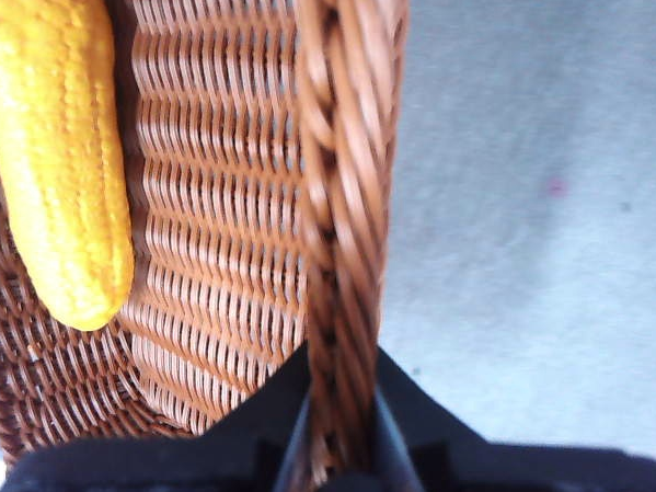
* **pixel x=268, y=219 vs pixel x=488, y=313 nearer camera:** Pixel x=268, y=219
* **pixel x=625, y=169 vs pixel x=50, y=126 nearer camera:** Pixel x=50, y=126
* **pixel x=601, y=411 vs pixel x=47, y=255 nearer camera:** Pixel x=47, y=255
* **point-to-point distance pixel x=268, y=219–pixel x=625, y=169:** 20.8 cm
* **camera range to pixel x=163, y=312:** 22.4 cm
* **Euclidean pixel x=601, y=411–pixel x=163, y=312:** 25.4 cm
